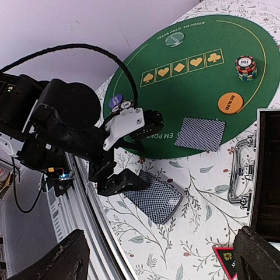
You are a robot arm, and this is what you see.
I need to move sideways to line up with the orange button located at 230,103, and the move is 13.5 cm to the right.
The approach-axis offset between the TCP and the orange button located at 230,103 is 28.5 cm.
